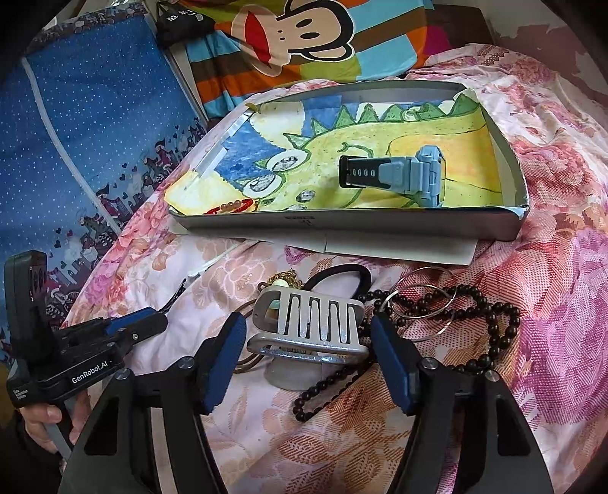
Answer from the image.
Depth-wise, of the surface at (221, 318) and the surface at (118, 220), the nearer is the surface at (221, 318).
The estimated distance from the surface at (404, 179) to the surface at (118, 220) is 0.95 meters.
In this image, the surface at (334, 184) is behind the surface at (364, 407) by roughly 0.12 meters.
From the viewpoint of this photo, the surface at (372, 292) is 0.15 meters away.
Measured from the camera, the farther of the surface at (342, 447) and the surface at (404, 179) is the surface at (404, 179).
The 3D distance between the surface at (372, 292) and the surface at (364, 407) comes to 0.08 meters.
